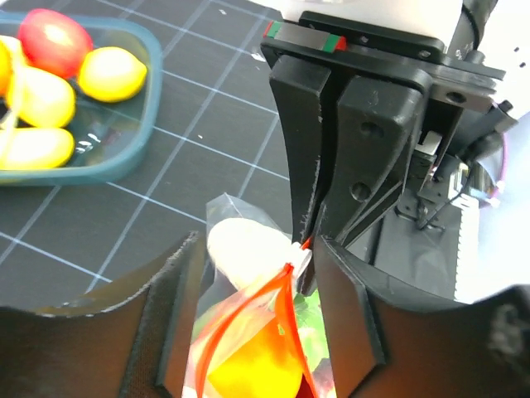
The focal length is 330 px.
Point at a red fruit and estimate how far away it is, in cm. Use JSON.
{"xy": [55, 43], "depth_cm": 39.1}
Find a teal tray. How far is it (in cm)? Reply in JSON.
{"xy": [113, 133], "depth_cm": 45.6}
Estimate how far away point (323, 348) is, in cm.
18.2
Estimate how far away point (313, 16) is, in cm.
11.0
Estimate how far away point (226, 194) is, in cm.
42.6
